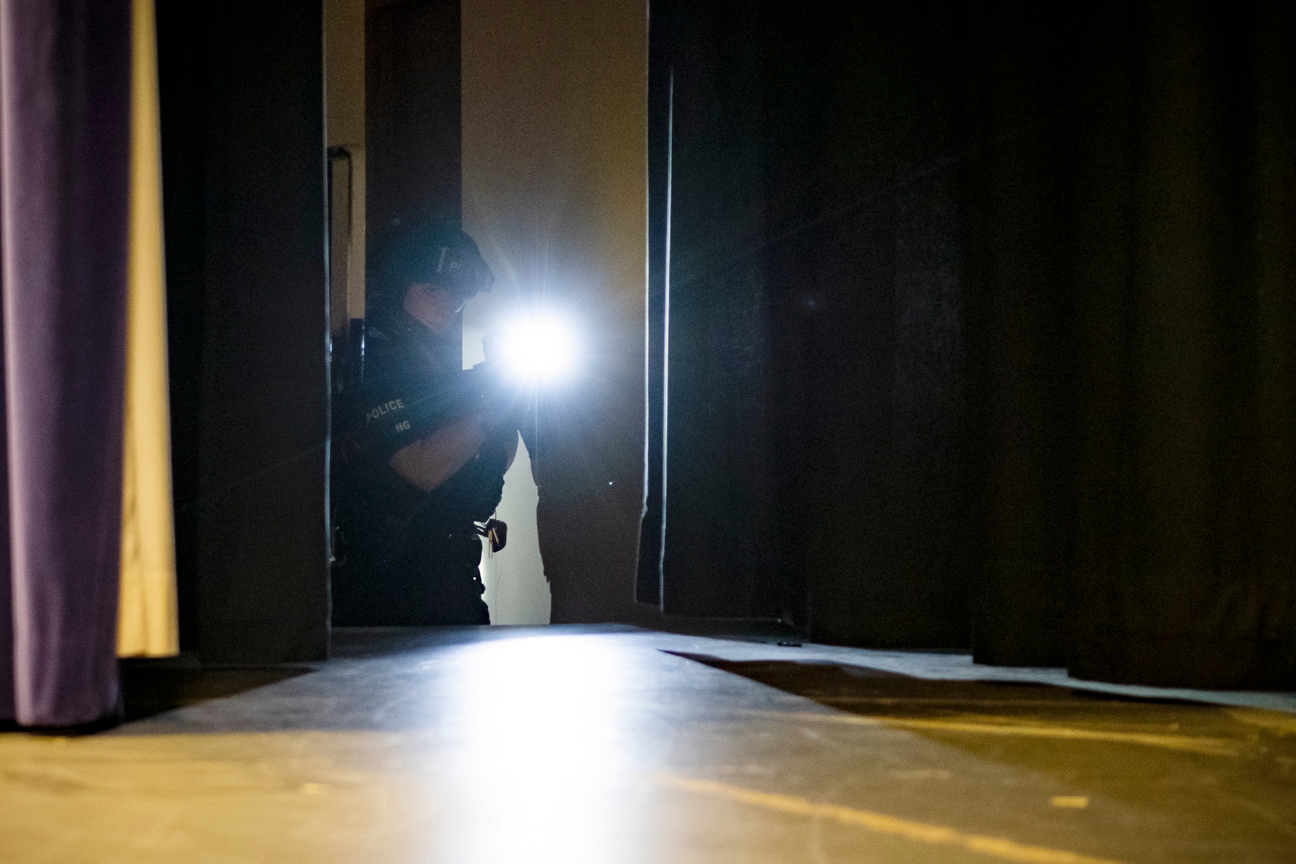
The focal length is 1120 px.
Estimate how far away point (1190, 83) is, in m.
1.94
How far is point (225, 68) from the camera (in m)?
2.12
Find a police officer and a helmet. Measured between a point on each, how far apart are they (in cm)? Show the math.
Police officer: at (418, 443), depth: about 273.0 cm
Helmet: at (428, 261), depth: about 278.8 cm
Offset in the image plane: about 45.0 cm
Depth offset = 278.8 - 273.0 = 5.8 cm
Total distance = sqrt(offset in the image plane^2 + depth offset^2) = sqrt(45.0^2 + 5.8^2) = 45.4 cm
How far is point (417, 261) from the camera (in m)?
2.79
